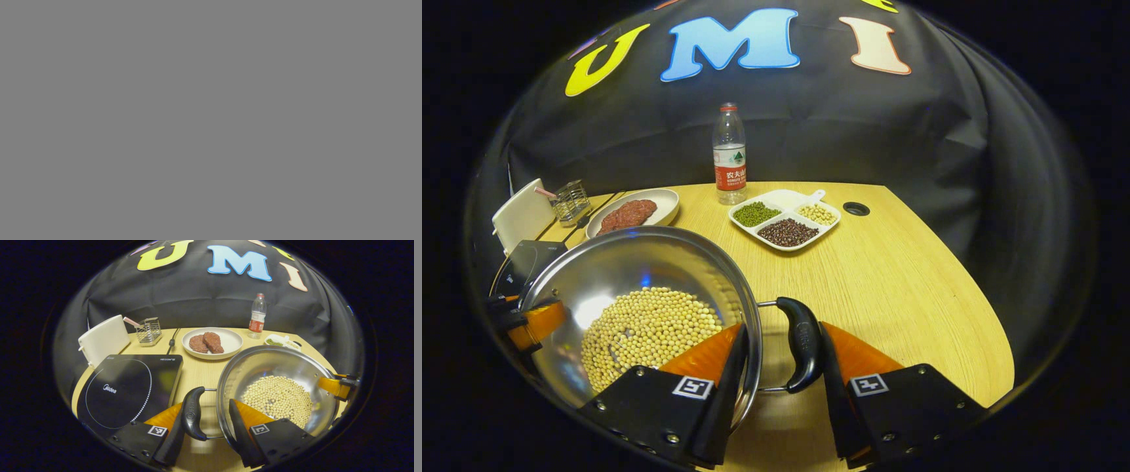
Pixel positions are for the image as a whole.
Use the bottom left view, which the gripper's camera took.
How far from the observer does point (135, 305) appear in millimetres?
404

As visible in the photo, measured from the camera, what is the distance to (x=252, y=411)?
3.92 inches

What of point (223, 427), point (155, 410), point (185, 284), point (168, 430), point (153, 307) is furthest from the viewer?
point (153, 307)

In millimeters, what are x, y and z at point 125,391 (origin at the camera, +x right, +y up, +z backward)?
(-151, -72, -137)

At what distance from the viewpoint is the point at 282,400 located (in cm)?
16.0

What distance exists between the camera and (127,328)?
507 millimetres

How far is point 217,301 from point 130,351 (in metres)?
0.485

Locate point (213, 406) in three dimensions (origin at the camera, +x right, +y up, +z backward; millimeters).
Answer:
(12, -113, -189)

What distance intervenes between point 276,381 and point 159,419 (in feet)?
0.834

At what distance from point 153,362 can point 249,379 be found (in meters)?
0.217

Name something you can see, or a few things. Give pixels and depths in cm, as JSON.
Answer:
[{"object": "table", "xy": [197, 372], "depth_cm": 26.5}]

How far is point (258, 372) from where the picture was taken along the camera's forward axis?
0.721ft

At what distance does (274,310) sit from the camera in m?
0.416

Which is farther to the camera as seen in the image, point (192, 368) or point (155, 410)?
point (192, 368)

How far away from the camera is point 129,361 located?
0.681ft

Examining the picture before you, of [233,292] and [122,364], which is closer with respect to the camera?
[122,364]

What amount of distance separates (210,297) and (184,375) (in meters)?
0.429

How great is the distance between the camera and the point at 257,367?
0.216 meters
